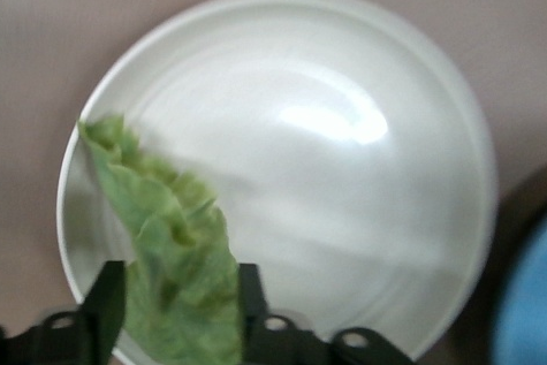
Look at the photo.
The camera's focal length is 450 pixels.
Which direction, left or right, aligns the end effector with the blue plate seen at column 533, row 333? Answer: Right.
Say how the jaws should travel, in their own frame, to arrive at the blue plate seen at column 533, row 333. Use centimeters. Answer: 18.6 centimetres to the right, 5.3 centimetres down and 7.1 centimetres forward.
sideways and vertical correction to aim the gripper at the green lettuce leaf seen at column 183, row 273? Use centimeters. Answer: 0.1 centimetres to the right and 0.9 centimetres up.
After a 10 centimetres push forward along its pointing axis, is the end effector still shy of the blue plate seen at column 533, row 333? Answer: No.
